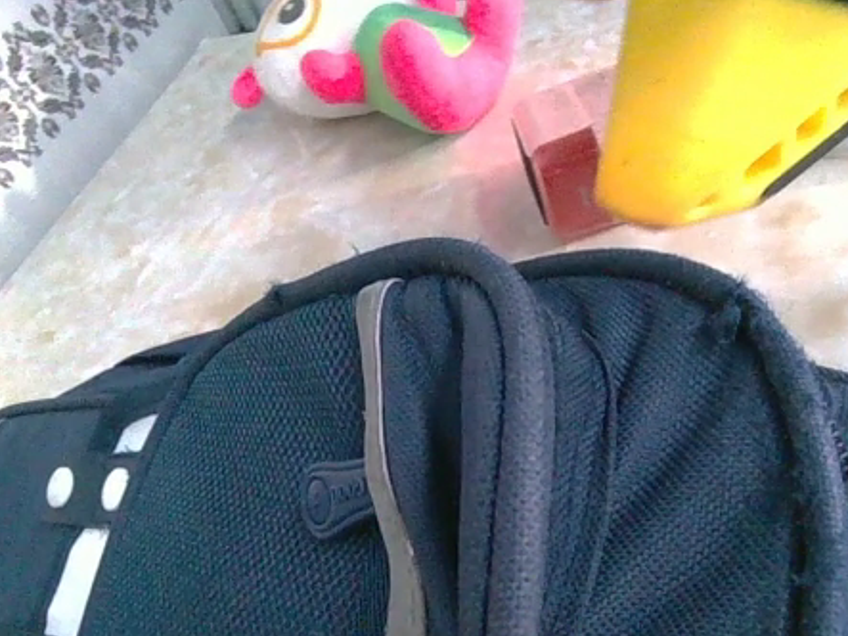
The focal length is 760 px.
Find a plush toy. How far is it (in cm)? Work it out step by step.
Location: (345, 43)
Edges: (260, 22), (512, 55)
Size in pixels = √((512 − 260)² + (55 − 22)²) = 254 px
Physical size ≈ 17.2 cm
Distance from the camera = focal length × physical size ÷ size in pixels = 760 × 17.2 ÷ 254 = 51.5 cm
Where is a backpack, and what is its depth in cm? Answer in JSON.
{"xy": [584, 460], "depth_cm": 10.2}
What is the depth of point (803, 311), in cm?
33.2
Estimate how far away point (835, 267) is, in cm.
34.2
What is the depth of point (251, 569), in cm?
13.0
